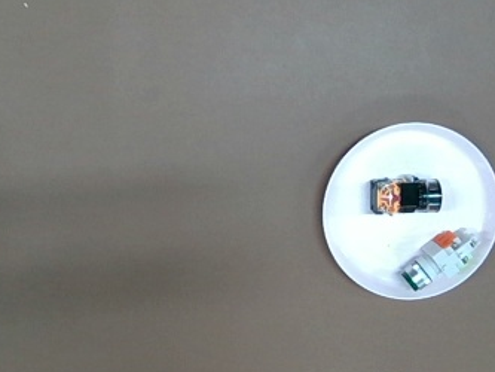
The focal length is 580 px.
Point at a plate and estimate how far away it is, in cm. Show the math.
Position in the image: (369, 244)
Opposite edges: (411, 124), (411, 299)
Apparent size = 299 - 124 = 175 px
True size ≈ 18.3 cm
Depth = focal length × true size / apparent size = 580 × 18.3 / 175 = 60.7 cm
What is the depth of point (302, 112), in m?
0.59
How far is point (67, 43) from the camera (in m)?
0.58
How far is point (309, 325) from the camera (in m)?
0.62
